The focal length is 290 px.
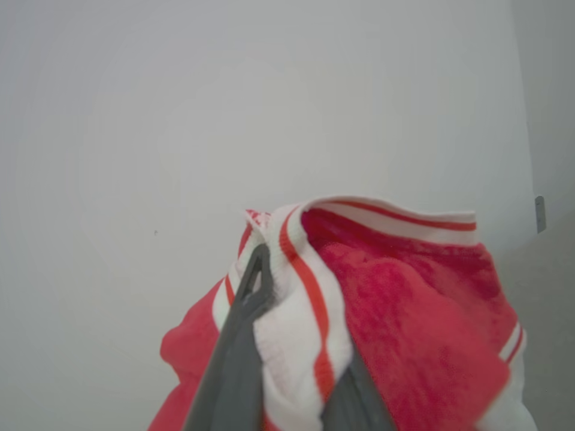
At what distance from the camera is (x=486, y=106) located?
0.54 metres

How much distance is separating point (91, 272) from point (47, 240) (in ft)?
0.26

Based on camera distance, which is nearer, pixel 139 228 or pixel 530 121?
pixel 139 228

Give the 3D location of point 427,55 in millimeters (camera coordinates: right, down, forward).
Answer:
(237, -271, 486)

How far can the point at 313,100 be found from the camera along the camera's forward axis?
1.518 ft

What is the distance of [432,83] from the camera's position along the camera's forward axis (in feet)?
1.65

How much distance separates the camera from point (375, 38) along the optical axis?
1.502 ft

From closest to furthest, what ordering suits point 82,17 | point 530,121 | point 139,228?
point 82,17 < point 139,228 < point 530,121

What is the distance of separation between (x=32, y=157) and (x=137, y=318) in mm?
297

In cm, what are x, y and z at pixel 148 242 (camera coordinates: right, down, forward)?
(-22.2, 4.4, 46.5)

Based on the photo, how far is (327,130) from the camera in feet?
1.58

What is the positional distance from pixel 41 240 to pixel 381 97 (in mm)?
577

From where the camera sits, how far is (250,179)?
47.5 centimetres

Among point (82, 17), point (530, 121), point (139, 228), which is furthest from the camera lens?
point (530, 121)

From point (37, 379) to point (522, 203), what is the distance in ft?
3.33

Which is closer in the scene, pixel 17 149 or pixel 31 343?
pixel 17 149

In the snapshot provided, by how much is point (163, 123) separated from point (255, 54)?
16.9 centimetres

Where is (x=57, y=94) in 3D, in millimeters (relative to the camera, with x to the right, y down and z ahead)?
(-302, -159, 368)

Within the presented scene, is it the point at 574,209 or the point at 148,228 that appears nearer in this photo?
the point at 148,228

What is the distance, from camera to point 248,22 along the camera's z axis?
41.1cm

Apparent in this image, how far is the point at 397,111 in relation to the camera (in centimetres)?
50.2

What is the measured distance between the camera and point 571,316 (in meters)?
0.40

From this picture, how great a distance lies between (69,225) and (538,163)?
2.915 ft
